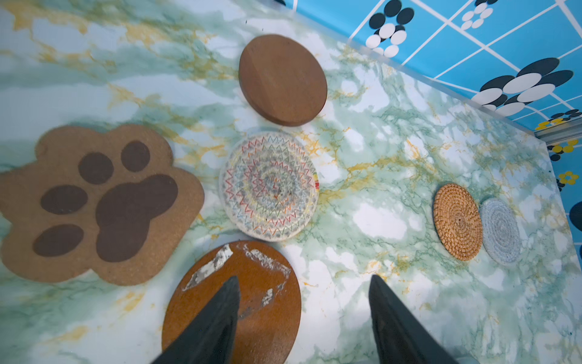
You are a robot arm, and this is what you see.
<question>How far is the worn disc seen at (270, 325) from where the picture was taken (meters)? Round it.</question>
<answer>0.18</answer>
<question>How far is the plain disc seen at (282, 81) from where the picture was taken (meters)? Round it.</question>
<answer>0.24</answer>
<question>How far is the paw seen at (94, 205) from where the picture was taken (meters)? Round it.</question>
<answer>0.15</answer>
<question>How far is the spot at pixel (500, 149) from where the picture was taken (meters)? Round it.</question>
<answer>0.42</answer>
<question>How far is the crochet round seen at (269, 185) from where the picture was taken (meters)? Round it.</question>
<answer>0.21</answer>
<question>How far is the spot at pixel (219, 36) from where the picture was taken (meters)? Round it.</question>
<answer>0.23</answer>
